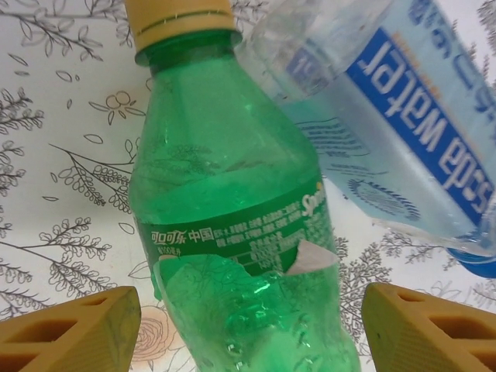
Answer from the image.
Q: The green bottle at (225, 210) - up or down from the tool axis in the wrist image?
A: up
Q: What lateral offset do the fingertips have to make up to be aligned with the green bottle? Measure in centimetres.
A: left: 0.6 cm
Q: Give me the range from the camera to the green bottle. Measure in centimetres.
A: 7.3 cm
